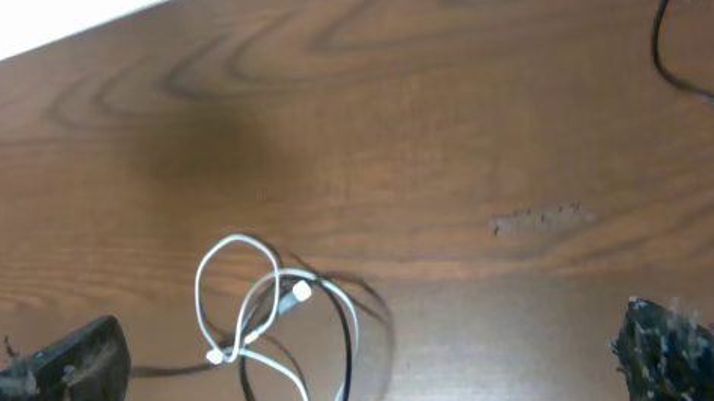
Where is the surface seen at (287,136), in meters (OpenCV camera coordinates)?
(-0.071, -0.066, 0.500)

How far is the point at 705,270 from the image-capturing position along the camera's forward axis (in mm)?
356

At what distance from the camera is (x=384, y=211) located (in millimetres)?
455

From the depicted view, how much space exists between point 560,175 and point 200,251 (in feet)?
1.213

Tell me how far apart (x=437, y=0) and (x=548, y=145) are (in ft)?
0.556

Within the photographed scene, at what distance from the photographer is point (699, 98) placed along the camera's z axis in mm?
363

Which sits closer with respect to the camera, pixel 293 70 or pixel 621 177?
pixel 621 177

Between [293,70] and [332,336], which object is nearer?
[332,336]

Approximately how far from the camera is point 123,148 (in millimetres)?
588

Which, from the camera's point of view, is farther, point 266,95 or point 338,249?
point 266,95

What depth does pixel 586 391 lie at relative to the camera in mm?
382

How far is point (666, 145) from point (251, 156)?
0.377m

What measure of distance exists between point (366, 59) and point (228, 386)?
35.8 cm

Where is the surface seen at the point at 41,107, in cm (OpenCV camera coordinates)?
(-42.4, -12.5, 65.1)

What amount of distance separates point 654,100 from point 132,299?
56.0 cm

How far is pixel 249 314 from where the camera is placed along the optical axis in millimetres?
504

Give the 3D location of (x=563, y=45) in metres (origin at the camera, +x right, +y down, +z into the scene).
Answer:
(0.173, -0.129, 0.402)

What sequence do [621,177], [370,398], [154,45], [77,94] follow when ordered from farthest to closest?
[77,94] > [154,45] > [370,398] > [621,177]

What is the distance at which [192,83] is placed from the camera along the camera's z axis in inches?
21.77

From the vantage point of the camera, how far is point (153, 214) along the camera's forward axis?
0.562m

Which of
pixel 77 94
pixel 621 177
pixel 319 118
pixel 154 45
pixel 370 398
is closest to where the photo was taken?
pixel 621 177

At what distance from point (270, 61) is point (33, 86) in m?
0.381

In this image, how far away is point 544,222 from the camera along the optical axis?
15.78 inches
